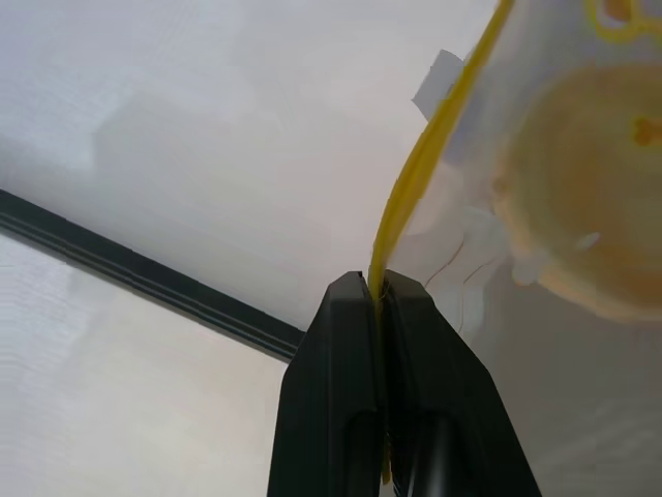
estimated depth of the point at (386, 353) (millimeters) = 73
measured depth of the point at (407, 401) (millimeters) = 70
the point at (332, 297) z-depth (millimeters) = 75
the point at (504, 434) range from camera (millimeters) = 65
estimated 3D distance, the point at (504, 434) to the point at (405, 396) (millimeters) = 16
